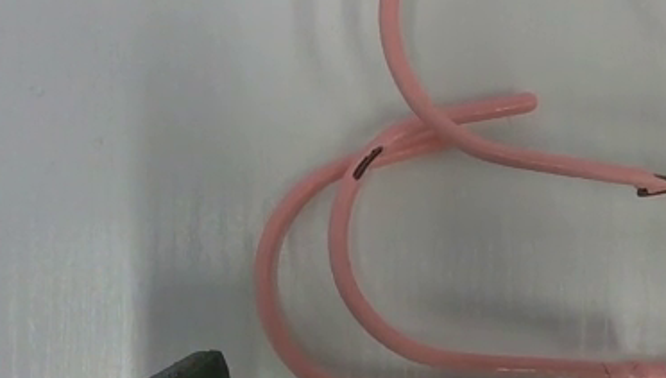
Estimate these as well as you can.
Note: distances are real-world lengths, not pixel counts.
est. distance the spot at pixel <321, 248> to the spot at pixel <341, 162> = 1.9 centimetres
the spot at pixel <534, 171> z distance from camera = 16.5 centimetres
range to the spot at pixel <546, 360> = 16.0 centimetres
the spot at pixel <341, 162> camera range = 16.7 centimetres
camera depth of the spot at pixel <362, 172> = 16.6 centimetres
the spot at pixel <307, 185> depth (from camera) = 16.7 centimetres
